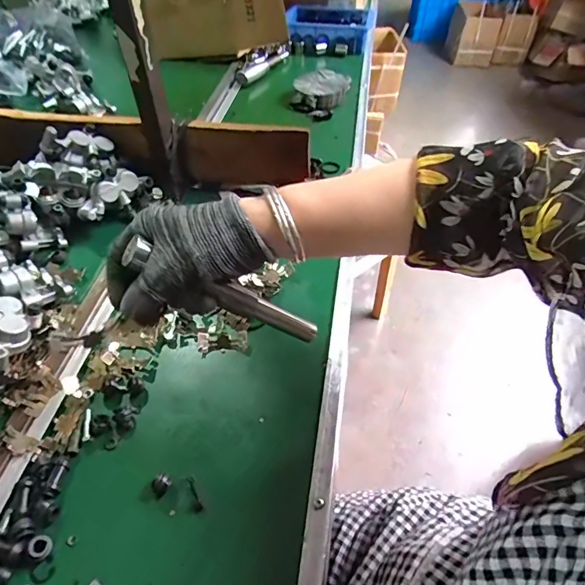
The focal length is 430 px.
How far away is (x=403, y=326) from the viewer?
1.352 m

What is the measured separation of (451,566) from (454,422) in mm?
934

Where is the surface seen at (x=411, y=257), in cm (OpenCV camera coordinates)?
(9.3, -2.8, 33.7)

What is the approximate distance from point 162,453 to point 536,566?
30.0 centimetres

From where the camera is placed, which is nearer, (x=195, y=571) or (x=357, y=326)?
(x=195, y=571)

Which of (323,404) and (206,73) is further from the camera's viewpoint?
(206,73)

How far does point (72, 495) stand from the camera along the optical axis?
0.370 m

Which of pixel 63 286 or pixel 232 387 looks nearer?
pixel 232 387

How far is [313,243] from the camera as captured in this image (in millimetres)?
314

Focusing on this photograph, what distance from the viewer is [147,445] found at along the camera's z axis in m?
0.398

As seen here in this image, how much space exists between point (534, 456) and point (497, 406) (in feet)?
0.480

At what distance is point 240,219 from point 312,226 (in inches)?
2.00

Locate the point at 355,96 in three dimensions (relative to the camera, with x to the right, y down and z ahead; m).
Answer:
(0.128, -0.397, 0.869)

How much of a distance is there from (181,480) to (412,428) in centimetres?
92.1

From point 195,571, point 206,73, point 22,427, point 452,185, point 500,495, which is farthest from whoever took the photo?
point 206,73

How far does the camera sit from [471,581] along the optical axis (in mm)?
230

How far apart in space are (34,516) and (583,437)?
1.300 feet

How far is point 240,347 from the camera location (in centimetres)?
46.5

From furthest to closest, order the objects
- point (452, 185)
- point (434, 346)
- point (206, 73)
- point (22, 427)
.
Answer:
point (434, 346) → point (206, 73) → point (22, 427) → point (452, 185)

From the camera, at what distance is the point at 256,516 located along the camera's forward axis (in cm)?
35.5

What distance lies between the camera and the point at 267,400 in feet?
1.395

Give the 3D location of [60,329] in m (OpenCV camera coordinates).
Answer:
(-0.257, 0.041, 0.475)

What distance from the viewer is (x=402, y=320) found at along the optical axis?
135.2cm
